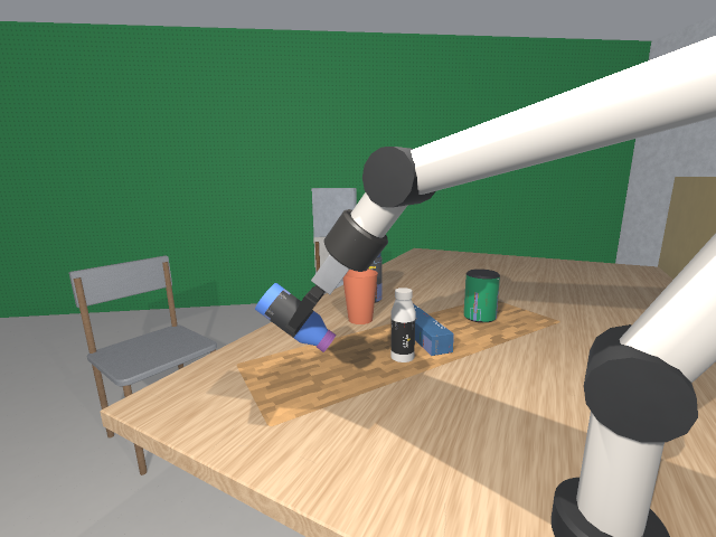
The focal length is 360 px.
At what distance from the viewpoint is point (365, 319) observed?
814mm

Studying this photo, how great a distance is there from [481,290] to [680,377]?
1.834ft

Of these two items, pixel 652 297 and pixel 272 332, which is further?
pixel 652 297

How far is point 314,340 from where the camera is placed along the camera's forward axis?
1.592 ft

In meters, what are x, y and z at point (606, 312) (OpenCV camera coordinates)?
(0.601, 0.107, 0.862)

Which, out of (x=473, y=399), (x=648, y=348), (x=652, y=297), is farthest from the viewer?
(x=652, y=297)

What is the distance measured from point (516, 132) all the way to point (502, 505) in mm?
359

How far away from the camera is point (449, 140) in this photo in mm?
347

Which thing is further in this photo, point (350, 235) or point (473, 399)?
point (473, 399)

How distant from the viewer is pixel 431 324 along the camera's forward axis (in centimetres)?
70.7

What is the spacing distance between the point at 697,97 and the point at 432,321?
546mm

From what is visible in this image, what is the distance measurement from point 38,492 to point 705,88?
222.0cm

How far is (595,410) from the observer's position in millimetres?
271

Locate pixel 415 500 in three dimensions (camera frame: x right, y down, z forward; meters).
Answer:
(0.059, 0.240, 0.368)

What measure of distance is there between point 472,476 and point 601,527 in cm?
12.6

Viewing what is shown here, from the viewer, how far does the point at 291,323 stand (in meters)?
0.465

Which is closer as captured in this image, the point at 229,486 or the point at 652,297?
the point at 229,486

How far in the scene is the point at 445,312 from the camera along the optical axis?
879mm

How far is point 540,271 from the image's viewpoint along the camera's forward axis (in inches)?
49.07

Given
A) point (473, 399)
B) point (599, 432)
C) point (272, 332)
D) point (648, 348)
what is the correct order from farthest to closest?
point (272, 332) → point (473, 399) → point (599, 432) → point (648, 348)

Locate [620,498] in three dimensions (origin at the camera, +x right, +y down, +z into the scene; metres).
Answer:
(0.209, 0.183, 0.284)

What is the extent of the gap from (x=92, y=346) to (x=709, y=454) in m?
2.062

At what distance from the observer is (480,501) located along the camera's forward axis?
1.200 ft
